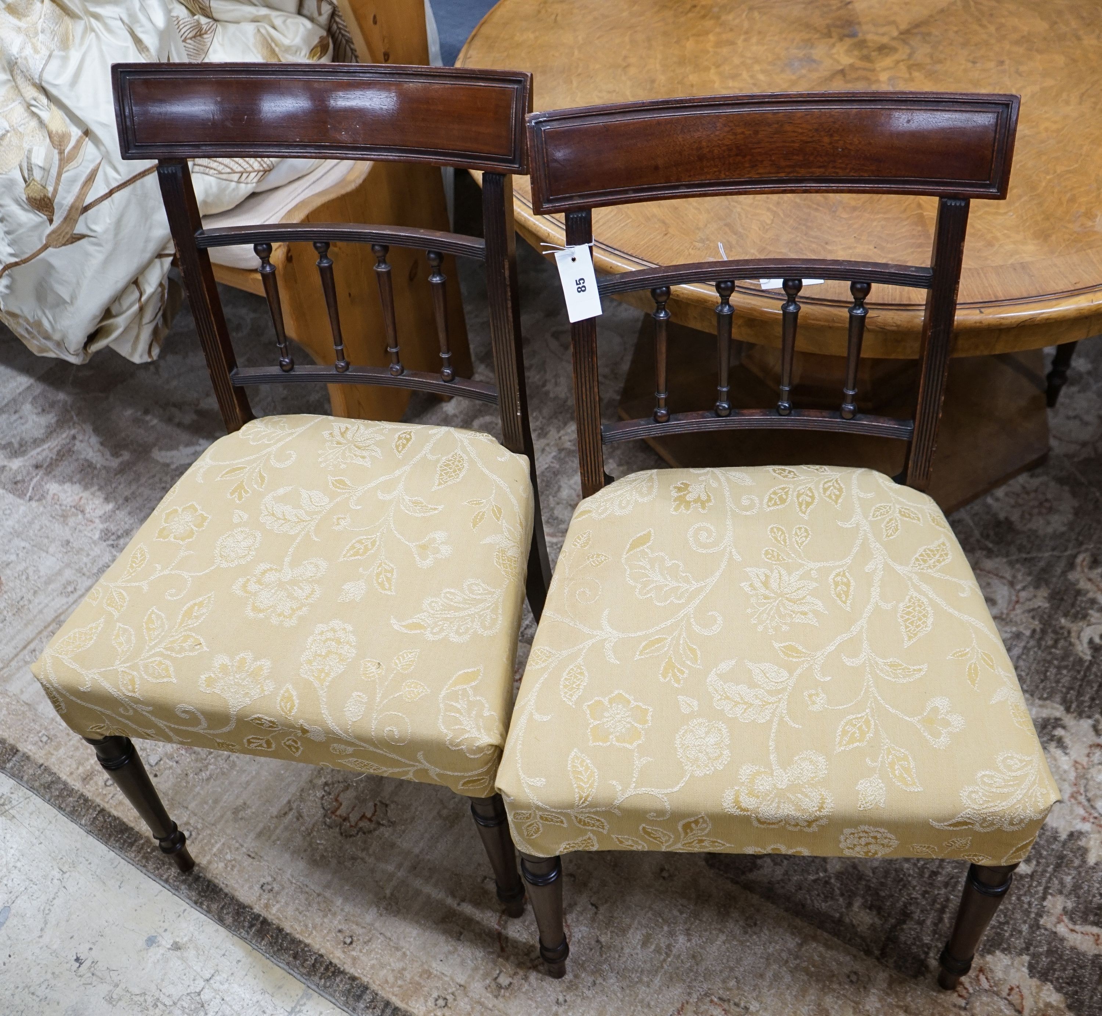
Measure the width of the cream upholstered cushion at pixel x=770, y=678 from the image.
0.44 meters.
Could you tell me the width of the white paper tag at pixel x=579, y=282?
0.03 meters.
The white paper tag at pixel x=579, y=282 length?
0.07 meters.
